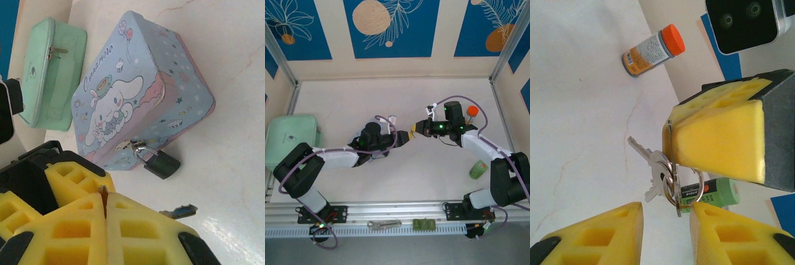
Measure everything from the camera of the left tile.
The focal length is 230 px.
What's the physical length of the padlock at (160,164)? 0.051 metres
Which of the light-blue cartoon tin at (151,86) and the mint zip case at (56,62) is at the front, depth-wise? the light-blue cartoon tin
Depth to the padlock at (160,164), please. 0.261 metres
